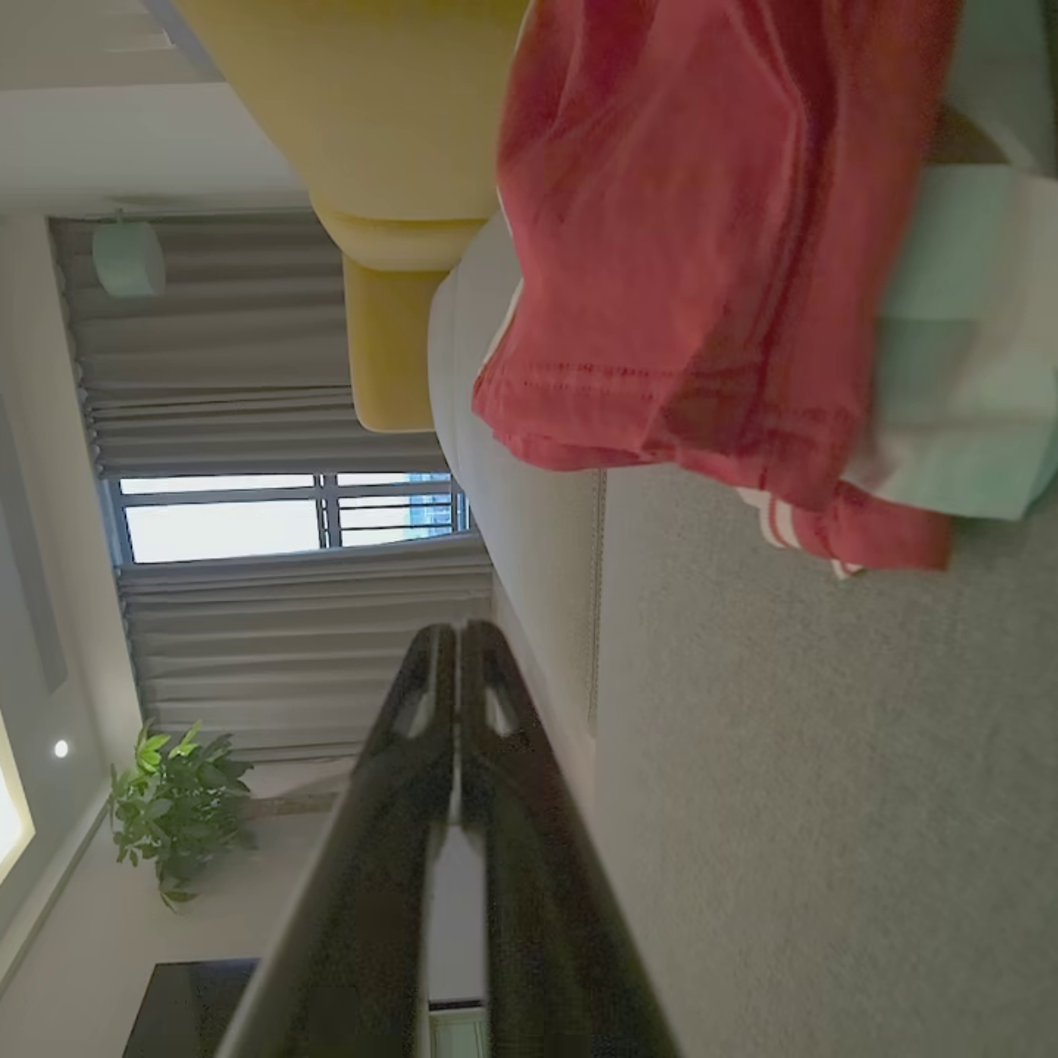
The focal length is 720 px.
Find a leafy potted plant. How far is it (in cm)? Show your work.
Location: (178, 791)
Edge pixels: (181, 736), (181, 902)
Size in pixels = 902 − 736 = 166 px
Physical size ≈ 76.1 cm
Depth = focal length × physical size / size in pixels = 720 × 76.1 / 166 = 330.1 cm
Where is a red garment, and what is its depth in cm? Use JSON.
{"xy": [714, 119], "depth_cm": 14.0}
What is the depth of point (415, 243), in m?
1.644
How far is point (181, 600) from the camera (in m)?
3.959
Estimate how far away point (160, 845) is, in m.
3.295
